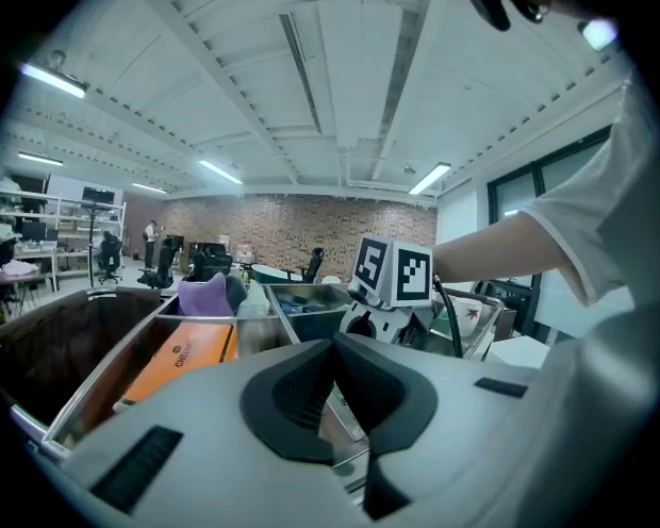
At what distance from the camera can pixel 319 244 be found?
11.641ft

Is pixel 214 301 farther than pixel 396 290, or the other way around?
pixel 214 301

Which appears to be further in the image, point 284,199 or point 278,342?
point 284,199

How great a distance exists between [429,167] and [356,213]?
1.777m

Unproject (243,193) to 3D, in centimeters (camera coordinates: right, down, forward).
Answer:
(-211.8, -171.3, 343.5)

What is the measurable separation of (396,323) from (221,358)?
0.626 feet

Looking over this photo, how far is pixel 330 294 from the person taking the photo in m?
0.557

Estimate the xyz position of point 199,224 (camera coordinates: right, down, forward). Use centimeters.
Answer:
(-350.6, -104.6, 355.4)

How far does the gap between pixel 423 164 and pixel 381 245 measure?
330.5cm

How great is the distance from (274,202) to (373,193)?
2289 mm

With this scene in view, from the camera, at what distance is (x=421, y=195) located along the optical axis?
3264 mm

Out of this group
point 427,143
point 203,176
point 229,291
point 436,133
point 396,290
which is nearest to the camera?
point 396,290

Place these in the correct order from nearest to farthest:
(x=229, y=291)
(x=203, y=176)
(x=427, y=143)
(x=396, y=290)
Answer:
1. (x=396, y=290)
2. (x=229, y=291)
3. (x=427, y=143)
4. (x=203, y=176)

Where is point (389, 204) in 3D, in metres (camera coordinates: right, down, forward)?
(1.356, -1.354, 3.419)

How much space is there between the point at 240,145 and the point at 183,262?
132.33 inches

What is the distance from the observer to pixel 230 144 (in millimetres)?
2110

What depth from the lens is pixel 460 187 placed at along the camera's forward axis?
2.469m

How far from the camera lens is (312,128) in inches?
72.49

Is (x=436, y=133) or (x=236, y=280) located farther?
(x=436, y=133)

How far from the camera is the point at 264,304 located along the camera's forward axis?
0.328 meters

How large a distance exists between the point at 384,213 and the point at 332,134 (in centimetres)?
219.3

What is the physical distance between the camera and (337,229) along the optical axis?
350.7cm

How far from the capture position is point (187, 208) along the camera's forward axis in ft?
11.571
